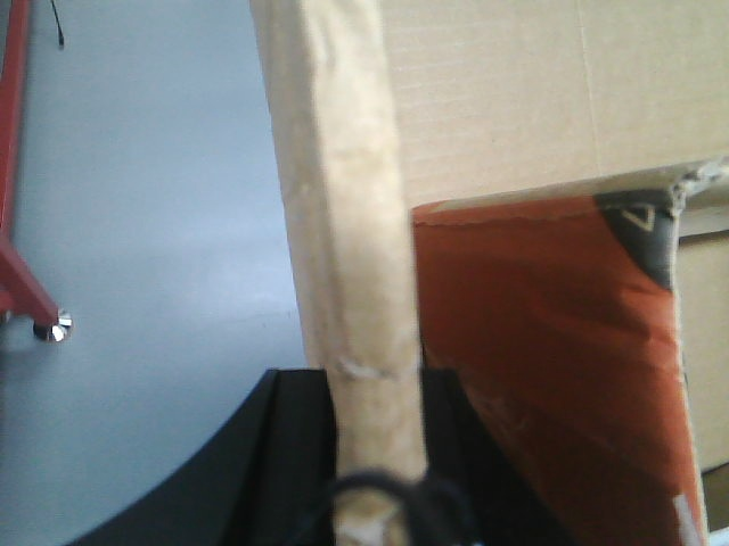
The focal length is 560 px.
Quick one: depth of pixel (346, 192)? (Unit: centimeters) 9.9 cm.
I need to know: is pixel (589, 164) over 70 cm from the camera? No.
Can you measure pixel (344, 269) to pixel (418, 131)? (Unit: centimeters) 17.9 cm.
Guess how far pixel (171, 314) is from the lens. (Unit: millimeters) 1030 mm.
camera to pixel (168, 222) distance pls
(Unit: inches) 42.3 in.
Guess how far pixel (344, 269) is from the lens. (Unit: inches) 3.9 in.
